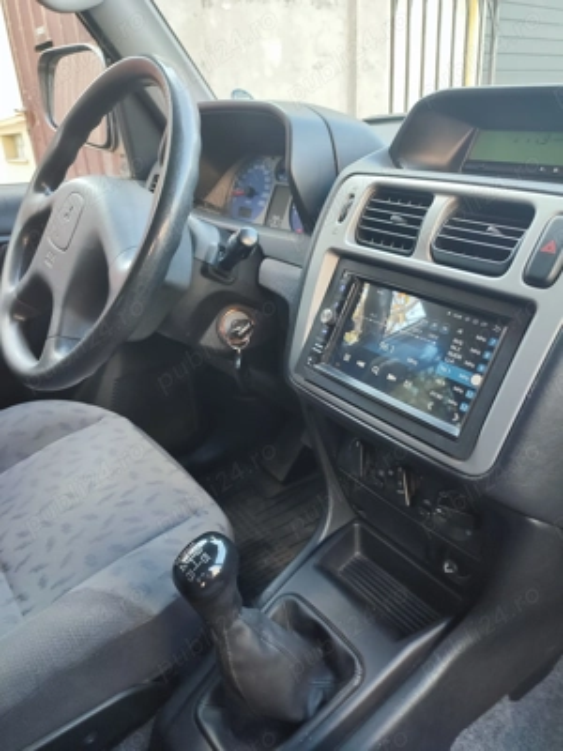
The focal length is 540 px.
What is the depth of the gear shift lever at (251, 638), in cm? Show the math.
Opposite edges: (178, 554), (311, 717)
Real size ≈ 18.8 cm
Size in the image = sqrt((311 - 178)^2 + (717 - 554)^2) = 210 px
Depth = focal length * real size / size in the image = 540 * 18.8 / 210 = 48.3 cm
